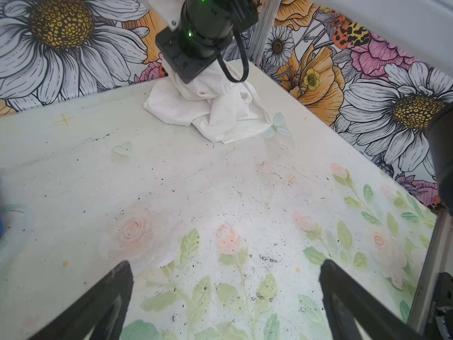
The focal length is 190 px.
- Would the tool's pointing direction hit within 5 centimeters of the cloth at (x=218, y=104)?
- yes
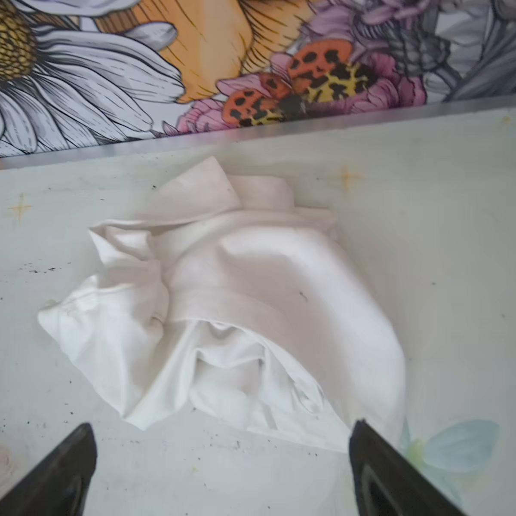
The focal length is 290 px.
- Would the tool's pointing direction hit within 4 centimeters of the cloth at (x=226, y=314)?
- yes
